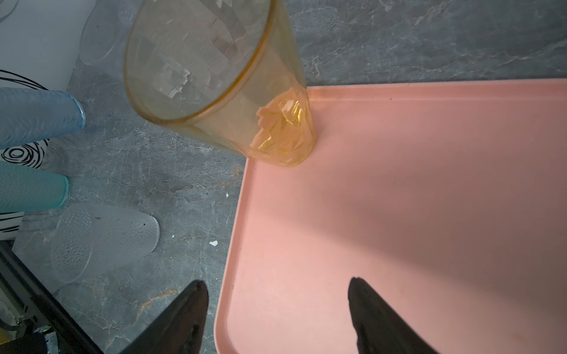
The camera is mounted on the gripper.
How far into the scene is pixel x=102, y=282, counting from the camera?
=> 0.292 m
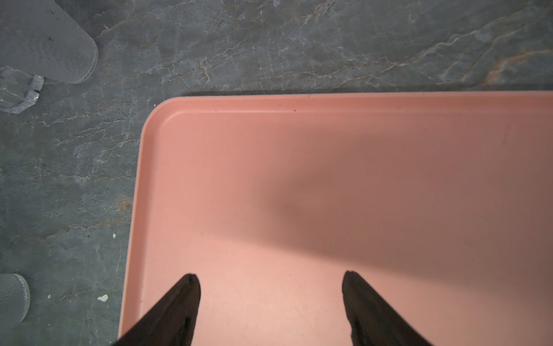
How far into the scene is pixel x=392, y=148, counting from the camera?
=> 0.142 m
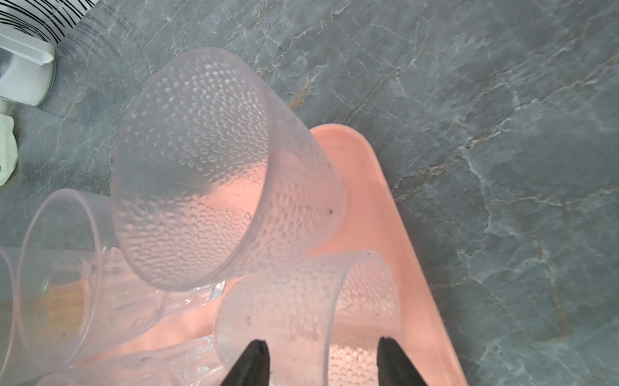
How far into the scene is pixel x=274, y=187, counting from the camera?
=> 0.078 m
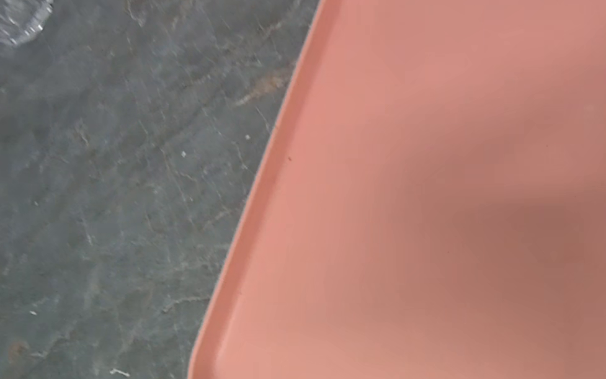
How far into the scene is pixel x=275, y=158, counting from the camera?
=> 0.224 m
